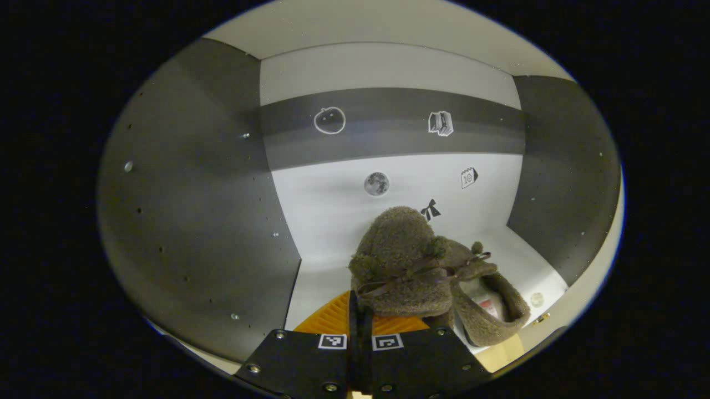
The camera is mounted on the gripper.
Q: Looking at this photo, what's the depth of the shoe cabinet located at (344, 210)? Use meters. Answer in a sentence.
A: Along the camera's viewing axis, the shoe cabinet located at (344, 210) is 0.301 meters out.
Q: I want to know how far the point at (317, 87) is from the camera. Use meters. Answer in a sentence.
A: The range from the camera to the point at (317, 87) is 0.204 meters.
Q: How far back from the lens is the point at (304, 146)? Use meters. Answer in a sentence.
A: The point at (304, 146) has a depth from the camera of 0.249 meters.
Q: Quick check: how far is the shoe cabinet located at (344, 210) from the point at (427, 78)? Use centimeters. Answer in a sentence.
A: The distance of the shoe cabinet located at (344, 210) from the point at (427, 78) is about 28.9 centimeters.
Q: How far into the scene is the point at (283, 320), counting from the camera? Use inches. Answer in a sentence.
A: The camera is separated from the point at (283, 320) by 7.7 inches.
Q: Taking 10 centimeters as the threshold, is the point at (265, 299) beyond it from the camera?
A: Yes
